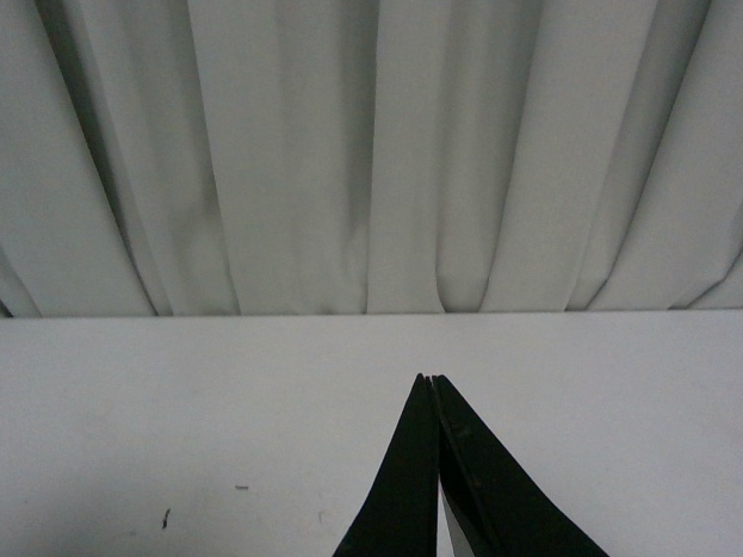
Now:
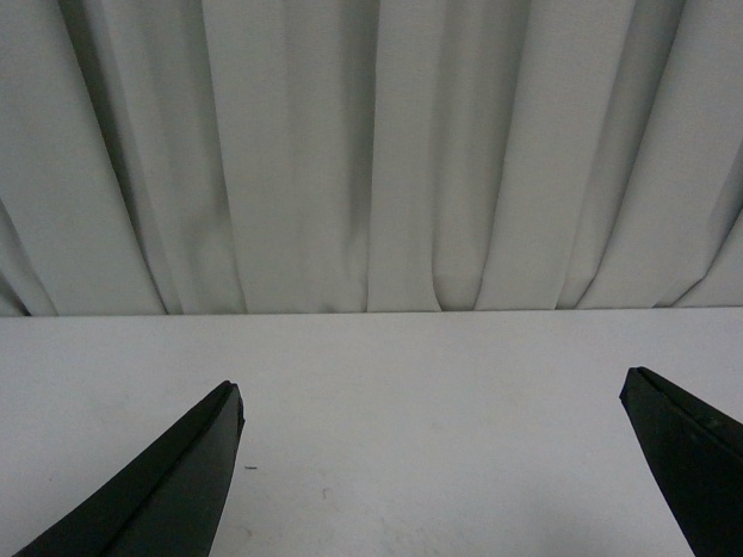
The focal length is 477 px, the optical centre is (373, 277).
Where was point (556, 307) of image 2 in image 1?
[566, 308]
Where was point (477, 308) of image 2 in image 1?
[483, 310]
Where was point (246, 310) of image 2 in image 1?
[239, 312]
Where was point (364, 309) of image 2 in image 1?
[363, 311]
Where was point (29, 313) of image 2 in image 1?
[11, 314]
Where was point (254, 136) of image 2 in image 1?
[244, 129]
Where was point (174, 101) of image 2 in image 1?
[157, 91]
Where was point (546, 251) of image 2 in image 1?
[558, 251]
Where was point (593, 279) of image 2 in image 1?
[606, 281]
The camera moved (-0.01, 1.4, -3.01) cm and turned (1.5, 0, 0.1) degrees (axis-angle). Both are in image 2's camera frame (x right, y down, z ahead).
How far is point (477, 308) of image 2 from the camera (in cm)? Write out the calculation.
Same point in image 1: (483, 310)
Lens distortion: small
Corrected for the turn = (483, 310) rotated by (-1.5, 0, -0.1) degrees = (483, 322)
Shift in y = 322 − 308 = 14 px
Pixels from centre = 322 − 277 = 45 px
Depth = (focal length × move down − pixels from centre × move ahead) / shift = (477 × 1.4 − 45 × (-3.01)) / 14 = (667.8 − (-135.45)) / 14 = 803.25 / 14 = 57.4 cm
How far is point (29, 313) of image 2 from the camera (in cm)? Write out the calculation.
Same point in image 1: (11, 314)
Lens distortion: small
Corrected for the turn = (11, 314) rotated by (-1.5, 0, -0.1) degrees = (10, 327)
Shift in x = 10 − 29 = -19 px
Pixels from centre = 10 − 373 = -363 px
Depth = (focal length × move right − pixels from centre × move ahead) / shift = (477 × (-0.01) − (-363) × (-3.01)) / (-19) = (-4.77 − 1092.63) / (-19) = -1097.4 / (-19) = 57.8 cm
